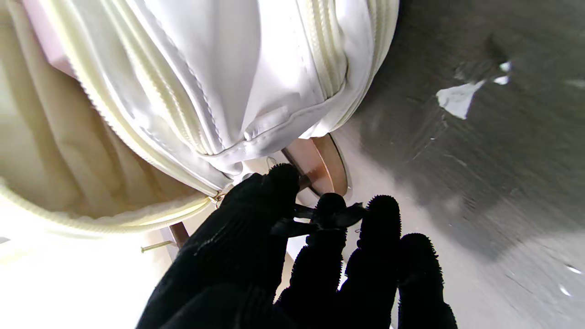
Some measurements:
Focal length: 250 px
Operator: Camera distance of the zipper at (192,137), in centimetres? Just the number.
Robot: 8.9
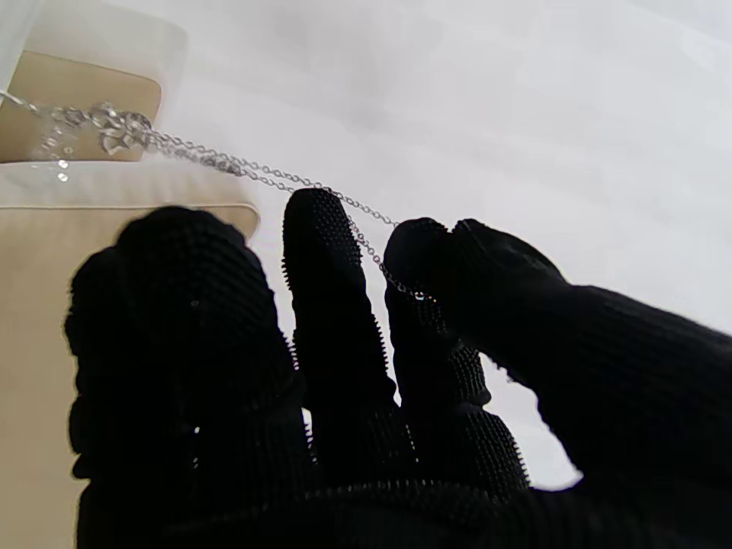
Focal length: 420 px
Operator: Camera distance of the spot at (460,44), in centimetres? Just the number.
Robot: 34.4
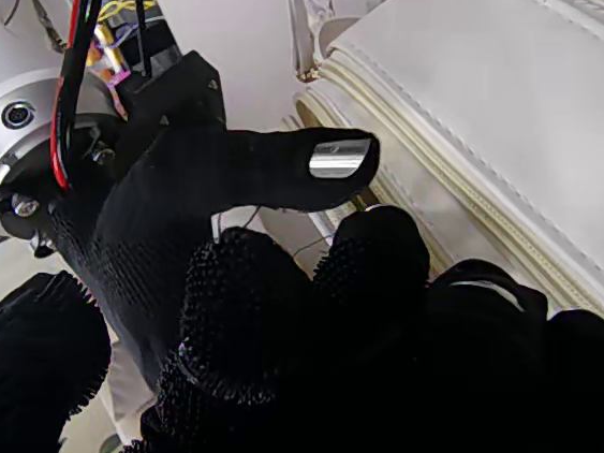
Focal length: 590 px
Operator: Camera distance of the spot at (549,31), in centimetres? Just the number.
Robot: 18.2
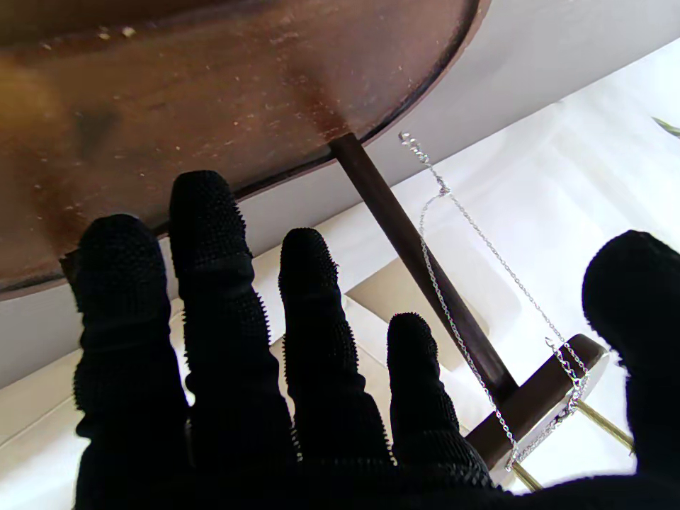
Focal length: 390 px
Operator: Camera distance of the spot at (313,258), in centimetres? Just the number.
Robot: 10.9
